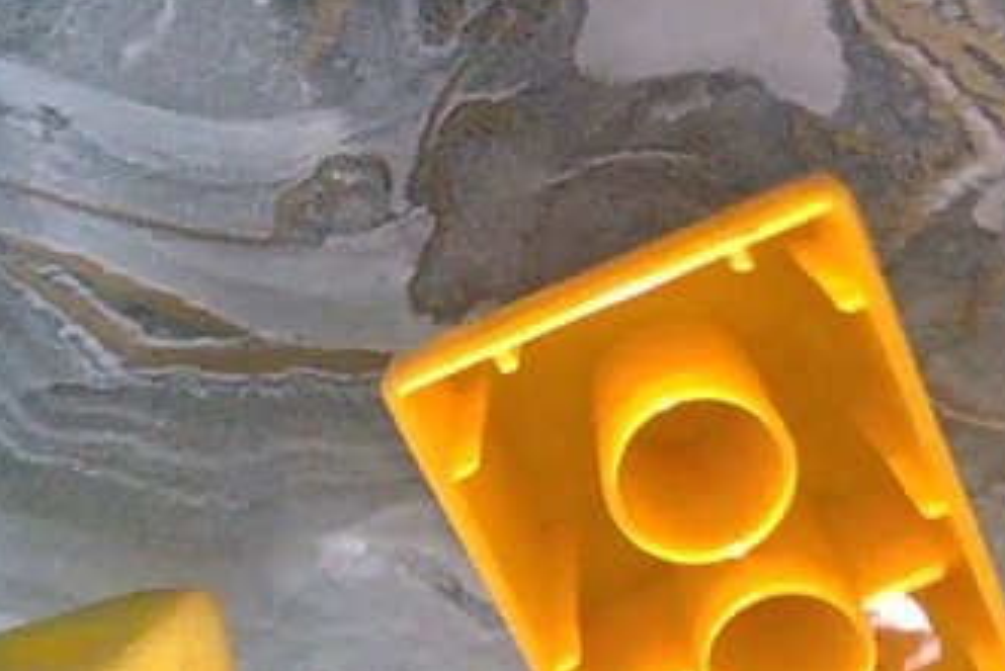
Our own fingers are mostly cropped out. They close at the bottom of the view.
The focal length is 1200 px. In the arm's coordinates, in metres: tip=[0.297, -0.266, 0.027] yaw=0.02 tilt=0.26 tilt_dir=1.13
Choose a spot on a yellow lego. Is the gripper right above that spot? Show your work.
Yellow lego: at (754, 596)
Where the gripper would land: (644, 653)
Gap right in the image ≈ 0.006 m
Gap up in the image ≈ 0.010 m
Image right, in the arm's axes = (cos(yaw), sin(yaw)) = (cos(0.02), sin(0.02)) = (1.000, 0.020)
Image up, in the arm's axes = (-sin(yaw), cos(yaw)) = (-0.020, 1.000)
Move = gap right × image right + gap up × image up = 0.006 × (1.000, 0.020) + 0.010 × (-0.020, 1.000) = (0.006, 0.010) m
New position = tip + move = (0.297, -0.266) + (0.006, 0.010) = (0.303, -0.256) m
Length of the move = √(0.006² + 0.010²) = 0.012 m
Lined up (within 0.02 m)? 0.012 < 0.02, so yes
